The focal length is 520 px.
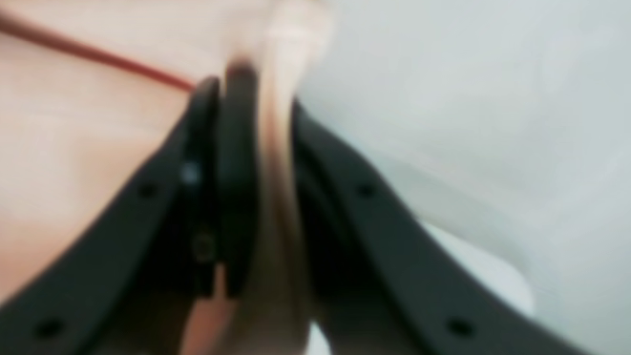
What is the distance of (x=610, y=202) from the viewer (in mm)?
640

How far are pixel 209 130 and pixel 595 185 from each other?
2.060 feet

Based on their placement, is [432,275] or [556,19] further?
[556,19]

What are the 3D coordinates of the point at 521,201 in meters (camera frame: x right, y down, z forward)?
(0.250, 0.028, 0.679)

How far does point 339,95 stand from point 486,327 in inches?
22.68

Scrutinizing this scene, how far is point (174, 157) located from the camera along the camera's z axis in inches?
3.54

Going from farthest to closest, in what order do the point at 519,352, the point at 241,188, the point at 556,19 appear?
the point at 556,19 > the point at 241,188 > the point at 519,352

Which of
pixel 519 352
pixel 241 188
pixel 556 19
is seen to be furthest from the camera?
pixel 556 19

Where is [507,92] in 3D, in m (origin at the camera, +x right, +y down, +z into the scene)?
(0.199, -0.091, 0.570)

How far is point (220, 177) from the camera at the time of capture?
3.62 inches

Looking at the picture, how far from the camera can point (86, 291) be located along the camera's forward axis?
0.063 meters

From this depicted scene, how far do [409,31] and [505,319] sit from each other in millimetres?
511

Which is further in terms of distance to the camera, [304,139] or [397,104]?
[397,104]

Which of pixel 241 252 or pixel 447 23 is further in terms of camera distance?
pixel 447 23

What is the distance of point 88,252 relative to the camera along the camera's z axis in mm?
69

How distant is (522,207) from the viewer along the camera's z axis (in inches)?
26.93

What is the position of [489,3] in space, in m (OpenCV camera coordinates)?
(0.161, -0.165, 0.501)

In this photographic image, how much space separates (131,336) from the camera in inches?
2.69

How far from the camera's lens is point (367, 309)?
7.5cm

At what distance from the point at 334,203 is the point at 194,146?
0.028 m

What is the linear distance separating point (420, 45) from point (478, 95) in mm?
87

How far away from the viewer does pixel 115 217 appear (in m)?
0.077
